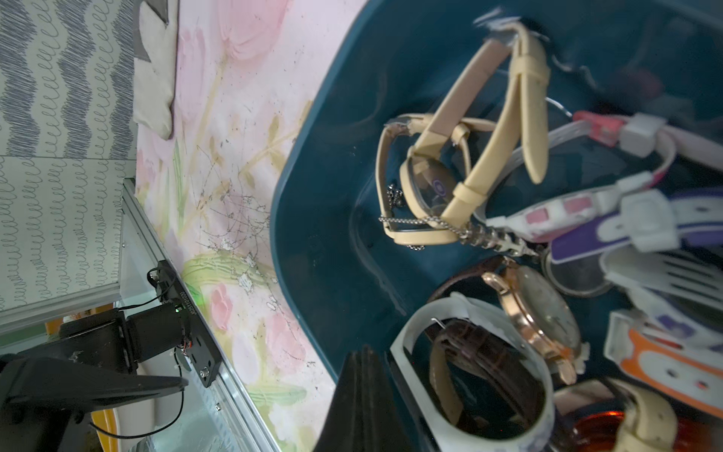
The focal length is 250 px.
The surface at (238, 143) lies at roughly 26.5 cm from the camera.
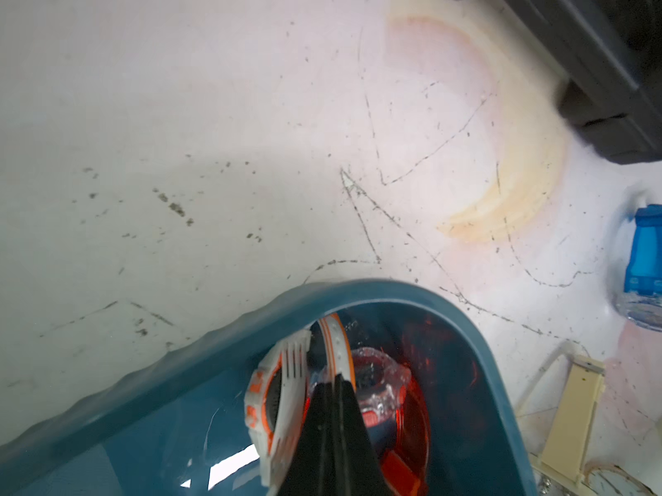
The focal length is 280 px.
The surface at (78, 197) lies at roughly 10.7 cm from the camera.
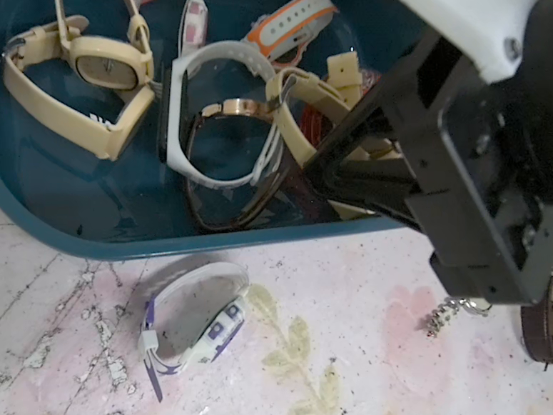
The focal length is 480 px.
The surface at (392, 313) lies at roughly 30.7 cm from the camera.
